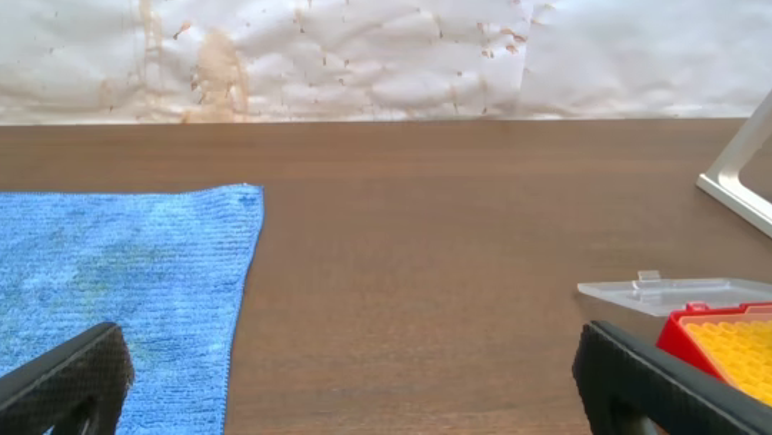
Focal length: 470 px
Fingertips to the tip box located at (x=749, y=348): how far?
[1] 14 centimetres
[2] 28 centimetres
2
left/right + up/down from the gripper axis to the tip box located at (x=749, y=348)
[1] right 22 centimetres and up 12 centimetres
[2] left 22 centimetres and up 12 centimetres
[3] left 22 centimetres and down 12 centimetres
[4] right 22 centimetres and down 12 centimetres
4
